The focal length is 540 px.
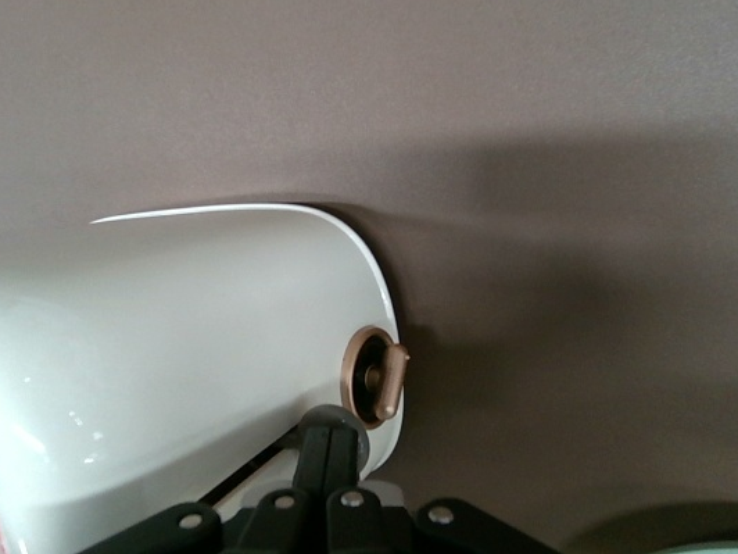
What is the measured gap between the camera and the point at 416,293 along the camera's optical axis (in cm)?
23.9

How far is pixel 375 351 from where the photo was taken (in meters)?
0.21

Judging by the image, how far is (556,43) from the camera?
0.19 meters

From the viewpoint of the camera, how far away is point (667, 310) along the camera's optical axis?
0.19 m

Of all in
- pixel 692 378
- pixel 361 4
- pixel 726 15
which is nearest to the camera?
pixel 726 15

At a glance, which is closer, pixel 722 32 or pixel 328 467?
pixel 328 467

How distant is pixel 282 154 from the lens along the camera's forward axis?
0.26 metres

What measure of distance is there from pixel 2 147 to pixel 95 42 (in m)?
0.13

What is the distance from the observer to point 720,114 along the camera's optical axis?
0.17m

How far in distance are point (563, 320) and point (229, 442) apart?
134mm

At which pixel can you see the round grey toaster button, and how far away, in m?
(332, 413), 0.163 m

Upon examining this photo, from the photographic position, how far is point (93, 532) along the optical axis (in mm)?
121

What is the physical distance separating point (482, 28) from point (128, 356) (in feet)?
0.55

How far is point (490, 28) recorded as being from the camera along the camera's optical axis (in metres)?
0.20

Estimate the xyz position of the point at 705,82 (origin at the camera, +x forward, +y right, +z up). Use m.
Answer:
(0.169, 0.109, 0.063)

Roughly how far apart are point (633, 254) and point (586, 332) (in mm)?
35

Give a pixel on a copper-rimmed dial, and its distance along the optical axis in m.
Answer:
(376,375), 0.205 m

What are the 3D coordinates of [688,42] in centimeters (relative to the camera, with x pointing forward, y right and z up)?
(16.9, 10.3, 7.6)

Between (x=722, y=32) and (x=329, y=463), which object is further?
(x=722, y=32)
